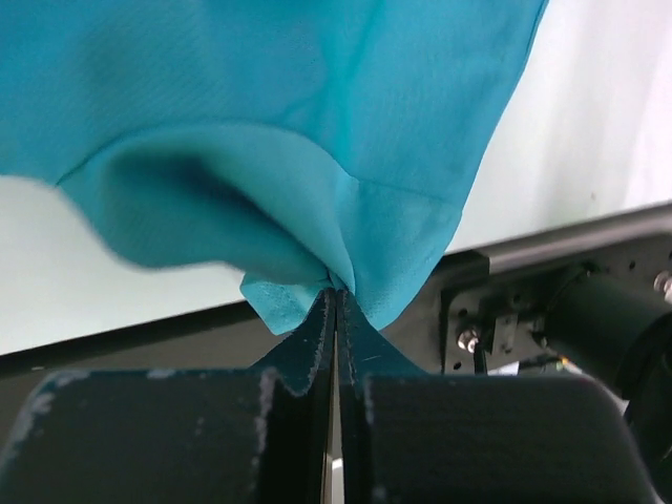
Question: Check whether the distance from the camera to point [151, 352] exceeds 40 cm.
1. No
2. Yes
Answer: 1.

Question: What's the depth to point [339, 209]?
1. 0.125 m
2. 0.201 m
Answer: 2.

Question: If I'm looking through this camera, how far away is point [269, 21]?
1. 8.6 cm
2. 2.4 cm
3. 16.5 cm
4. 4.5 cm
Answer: 3.

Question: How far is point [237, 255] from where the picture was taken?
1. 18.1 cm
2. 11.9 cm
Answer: 1.

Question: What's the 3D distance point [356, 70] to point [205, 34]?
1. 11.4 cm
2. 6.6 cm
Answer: 2.

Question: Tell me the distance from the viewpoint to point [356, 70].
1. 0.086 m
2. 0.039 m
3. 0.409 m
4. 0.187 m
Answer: 4.

